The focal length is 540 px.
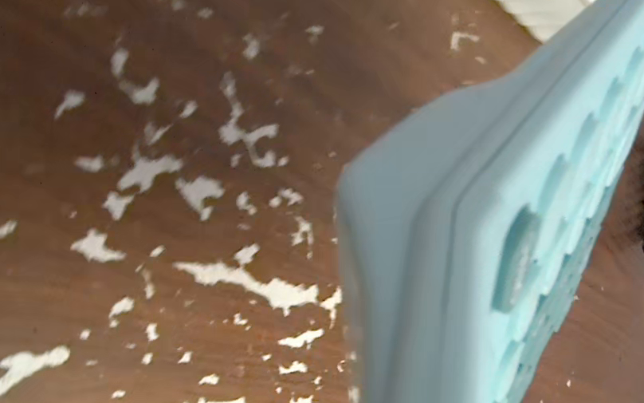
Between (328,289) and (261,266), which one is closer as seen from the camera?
(261,266)

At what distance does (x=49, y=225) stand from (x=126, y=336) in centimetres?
4.3

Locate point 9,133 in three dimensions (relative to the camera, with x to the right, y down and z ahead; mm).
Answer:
(-90, -17, 173)

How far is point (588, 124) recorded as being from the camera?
0.082 metres

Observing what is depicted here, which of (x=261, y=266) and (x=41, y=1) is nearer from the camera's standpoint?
(x=41, y=1)

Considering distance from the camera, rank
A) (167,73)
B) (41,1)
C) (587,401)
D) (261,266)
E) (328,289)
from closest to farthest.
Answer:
(41,1) → (167,73) → (261,266) → (328,289) → (587,401)

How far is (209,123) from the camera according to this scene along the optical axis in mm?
212

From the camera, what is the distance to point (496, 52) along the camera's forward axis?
1.057 feet

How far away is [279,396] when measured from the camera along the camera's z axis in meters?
0.238

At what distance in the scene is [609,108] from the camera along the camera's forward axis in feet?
0.287

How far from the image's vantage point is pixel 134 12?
0.195 meters

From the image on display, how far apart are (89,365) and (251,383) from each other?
0.218ft

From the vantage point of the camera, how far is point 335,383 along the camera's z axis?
25.7 centimetres

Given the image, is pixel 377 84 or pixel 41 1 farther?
pixel 377 84

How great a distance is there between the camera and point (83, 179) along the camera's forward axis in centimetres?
18.6

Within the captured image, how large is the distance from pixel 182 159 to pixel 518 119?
155mm

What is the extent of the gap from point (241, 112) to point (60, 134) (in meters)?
0.064

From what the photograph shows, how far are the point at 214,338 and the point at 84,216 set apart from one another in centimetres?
6.5

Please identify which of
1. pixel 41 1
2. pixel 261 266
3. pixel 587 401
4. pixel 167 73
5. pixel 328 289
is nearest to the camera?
pixel 41 1

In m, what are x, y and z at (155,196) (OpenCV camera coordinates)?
(-0.058, 0.000, 0.200)

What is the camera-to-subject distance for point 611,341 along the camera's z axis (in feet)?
1.549

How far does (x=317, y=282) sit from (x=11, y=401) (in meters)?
0.123

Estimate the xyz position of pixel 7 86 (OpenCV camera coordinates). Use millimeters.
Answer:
(-90, -29, 173)
